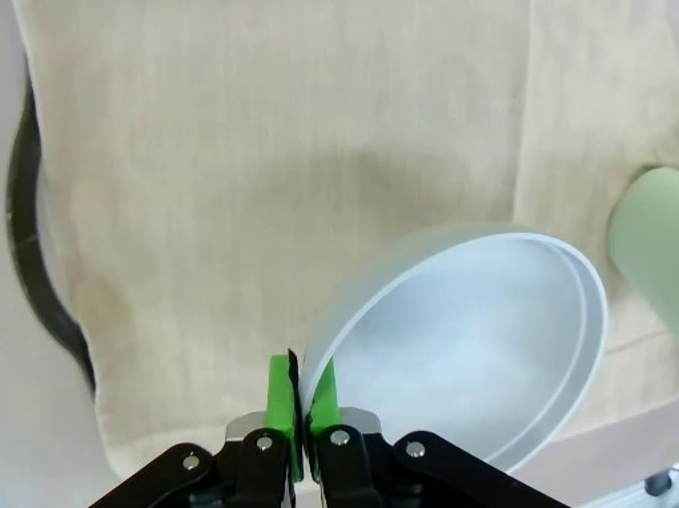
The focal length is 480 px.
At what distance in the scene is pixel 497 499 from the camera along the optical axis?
0.09 metres

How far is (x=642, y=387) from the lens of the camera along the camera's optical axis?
277 millimetres

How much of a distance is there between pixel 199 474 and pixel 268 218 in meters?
0.12

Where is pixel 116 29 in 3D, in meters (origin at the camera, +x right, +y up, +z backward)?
(-0.086, 0.086, -0.159)

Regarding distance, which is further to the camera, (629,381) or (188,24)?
(629,381)

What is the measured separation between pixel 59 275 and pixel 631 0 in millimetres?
288

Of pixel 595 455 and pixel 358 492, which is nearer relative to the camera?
pixel 358 492

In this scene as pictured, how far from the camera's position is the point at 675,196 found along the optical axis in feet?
0.64

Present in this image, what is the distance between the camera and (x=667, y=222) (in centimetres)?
19.2

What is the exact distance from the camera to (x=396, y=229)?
0.21 metres

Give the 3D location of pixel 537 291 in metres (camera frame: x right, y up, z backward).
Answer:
(0.072, -0.014, -0.165)

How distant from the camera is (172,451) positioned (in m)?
0.10

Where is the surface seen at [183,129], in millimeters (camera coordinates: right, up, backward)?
(-62, 49, -179)

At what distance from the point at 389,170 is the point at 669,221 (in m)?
0.14

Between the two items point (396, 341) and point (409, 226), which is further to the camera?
point (409, 226)

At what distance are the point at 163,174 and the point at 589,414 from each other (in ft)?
0.96

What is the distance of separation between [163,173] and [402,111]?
10.0cm

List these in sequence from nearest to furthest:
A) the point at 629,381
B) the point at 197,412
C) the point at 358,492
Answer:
the point at 358,492 → the point at 197,412 → the point at 629,381

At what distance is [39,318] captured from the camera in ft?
0.56

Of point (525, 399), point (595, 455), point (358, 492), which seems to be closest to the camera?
point (358, 492)

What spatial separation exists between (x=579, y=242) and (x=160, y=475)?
0.22 metres

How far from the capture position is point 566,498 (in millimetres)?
362

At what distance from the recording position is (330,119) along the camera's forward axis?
0.18 metres
